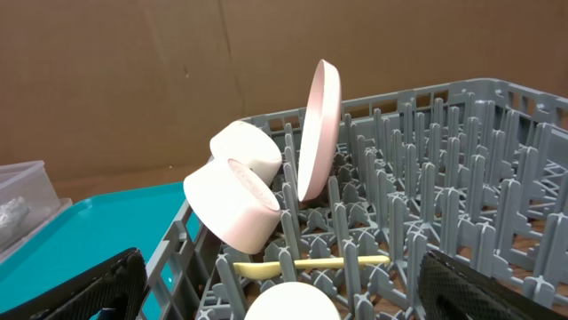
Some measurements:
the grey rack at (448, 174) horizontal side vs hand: right
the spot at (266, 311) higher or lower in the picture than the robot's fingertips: lower
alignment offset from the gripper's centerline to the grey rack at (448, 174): 22.8 cm to the right; 11.2 cm down
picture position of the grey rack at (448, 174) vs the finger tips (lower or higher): higher
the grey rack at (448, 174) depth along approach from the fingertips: 27.9 cm
